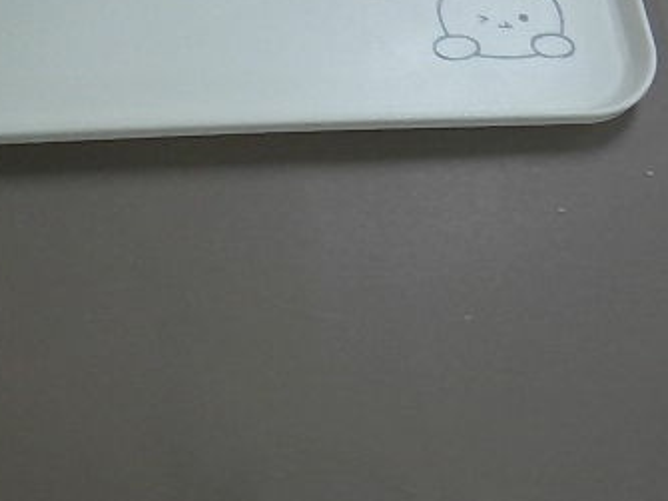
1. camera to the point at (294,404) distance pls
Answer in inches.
12 in
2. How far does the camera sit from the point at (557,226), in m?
0.35 m
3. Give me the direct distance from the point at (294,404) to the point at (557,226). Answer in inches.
5 in
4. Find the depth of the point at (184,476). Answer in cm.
30 cm
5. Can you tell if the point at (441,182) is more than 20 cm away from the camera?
yep
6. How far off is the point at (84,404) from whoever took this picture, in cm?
30 cm
